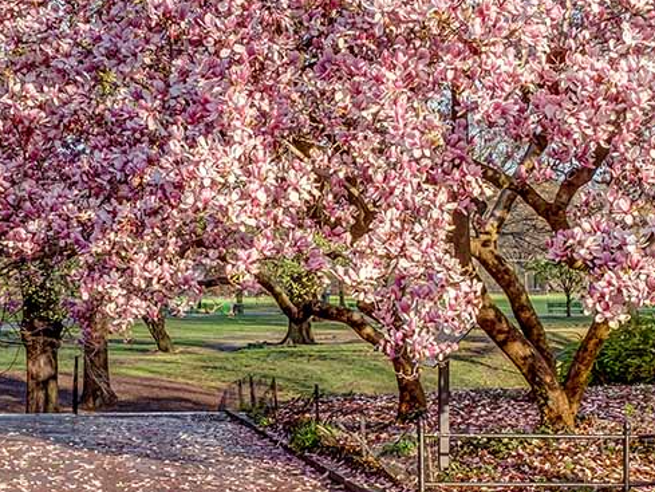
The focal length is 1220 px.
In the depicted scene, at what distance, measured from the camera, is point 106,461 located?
22.1 metres

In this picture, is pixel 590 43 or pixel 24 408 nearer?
pixel 590 43

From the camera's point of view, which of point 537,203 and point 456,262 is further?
point 537,203

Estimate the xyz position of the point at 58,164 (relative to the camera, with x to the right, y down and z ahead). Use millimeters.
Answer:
(-3447, -1067, 15952)

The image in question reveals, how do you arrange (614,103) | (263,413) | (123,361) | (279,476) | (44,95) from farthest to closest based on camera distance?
(123,361) → (263,413) → (279,476) → (44,95) → (614,103)

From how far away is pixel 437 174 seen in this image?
12828mm

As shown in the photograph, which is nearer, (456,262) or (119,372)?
(456,262)

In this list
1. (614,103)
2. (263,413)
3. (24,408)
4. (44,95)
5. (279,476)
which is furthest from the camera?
(24,408)

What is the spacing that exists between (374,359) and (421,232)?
3313cm

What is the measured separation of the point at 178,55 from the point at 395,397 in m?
15.9

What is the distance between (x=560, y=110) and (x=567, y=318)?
206 feet

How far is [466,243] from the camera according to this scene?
1614 centimetres

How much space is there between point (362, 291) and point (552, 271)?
15818 millimetres

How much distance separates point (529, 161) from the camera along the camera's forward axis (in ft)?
47.7

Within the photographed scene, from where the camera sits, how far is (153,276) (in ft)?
48.2

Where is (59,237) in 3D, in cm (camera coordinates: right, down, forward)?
(-351, -12, 1644)

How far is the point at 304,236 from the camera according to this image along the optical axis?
13.7 m

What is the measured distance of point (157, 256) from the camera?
1478 cm

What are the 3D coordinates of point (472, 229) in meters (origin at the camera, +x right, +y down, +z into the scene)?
(2.01, -0.22, 16.77)

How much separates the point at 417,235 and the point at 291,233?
5.84 feet

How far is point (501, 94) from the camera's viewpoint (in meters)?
12.2

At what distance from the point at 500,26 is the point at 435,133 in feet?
4.20

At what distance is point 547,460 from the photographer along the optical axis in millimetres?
17626
